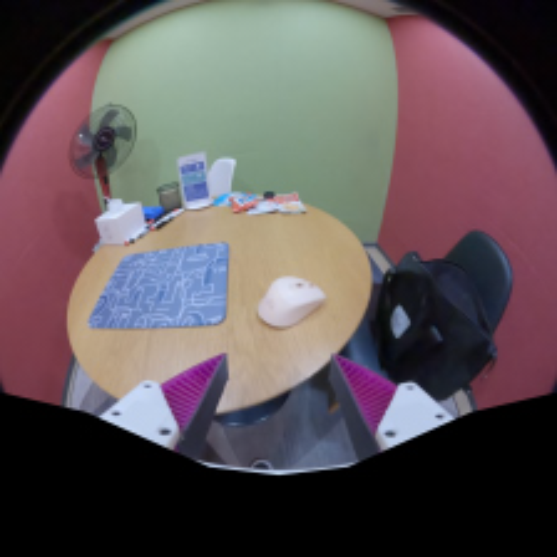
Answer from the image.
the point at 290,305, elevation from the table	3.7 cm
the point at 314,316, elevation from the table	0.0 cm
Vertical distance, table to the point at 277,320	1.7 cm
